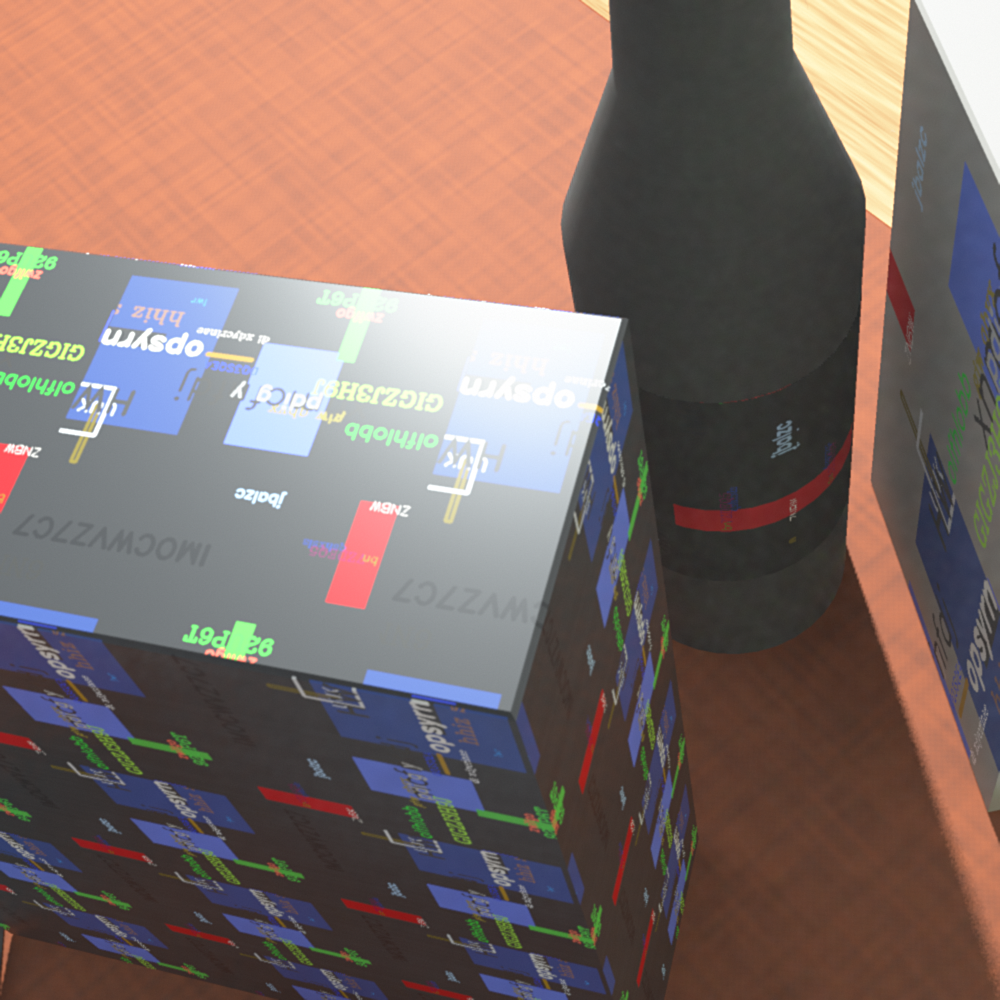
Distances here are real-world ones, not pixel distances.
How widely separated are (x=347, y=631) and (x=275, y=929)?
144 millimetres

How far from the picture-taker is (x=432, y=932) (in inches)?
11.59

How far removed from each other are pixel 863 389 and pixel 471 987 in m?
0.21

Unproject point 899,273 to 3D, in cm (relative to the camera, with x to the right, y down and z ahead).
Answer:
(8.7, -5.0, 35.6)

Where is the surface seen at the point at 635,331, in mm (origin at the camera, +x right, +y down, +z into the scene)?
(26, -32, 314)

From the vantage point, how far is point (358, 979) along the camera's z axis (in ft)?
1.14

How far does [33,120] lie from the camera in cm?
56.8

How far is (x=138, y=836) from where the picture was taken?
29.1 centimetres

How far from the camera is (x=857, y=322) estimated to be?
335 millimetres

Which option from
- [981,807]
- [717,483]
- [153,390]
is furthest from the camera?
[981,807]

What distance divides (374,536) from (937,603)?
0.22 metres

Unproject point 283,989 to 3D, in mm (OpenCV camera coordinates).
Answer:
(-50, 114, 380)

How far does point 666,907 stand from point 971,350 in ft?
0.45

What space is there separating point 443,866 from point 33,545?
0.08 metres

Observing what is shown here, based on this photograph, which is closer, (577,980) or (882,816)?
(577,980)

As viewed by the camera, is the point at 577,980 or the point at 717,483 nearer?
the point at 577,980

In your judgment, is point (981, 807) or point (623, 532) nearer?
point (623, 532)

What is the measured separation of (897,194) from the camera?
34.2cm

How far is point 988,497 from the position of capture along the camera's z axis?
32.5 cm

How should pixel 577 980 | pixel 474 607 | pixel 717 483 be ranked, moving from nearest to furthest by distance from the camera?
pixel 474 607 < pixel 577 980 < pixel 717 483

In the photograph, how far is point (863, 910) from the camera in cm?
38.4

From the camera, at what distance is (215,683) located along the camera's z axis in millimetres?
210

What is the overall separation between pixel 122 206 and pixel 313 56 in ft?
0.28
